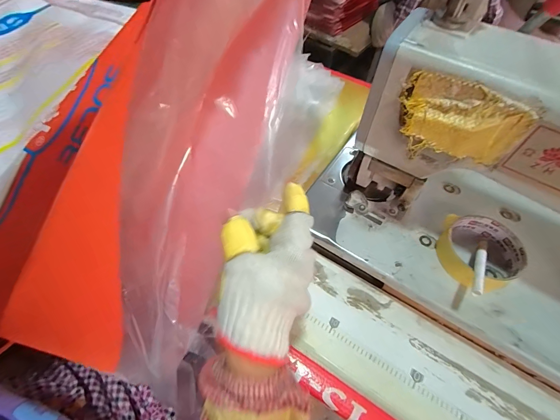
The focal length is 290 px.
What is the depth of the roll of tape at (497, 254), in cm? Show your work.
Edge pixels: (435, 253), (526, 253)
Real size ≈ 10.2 cm
Size in pixels = 526 - 435 = 91 px
Distance from the camera = focal length * real size / size in pixels = 290 * 10.2 / 91 = 32.5 cm
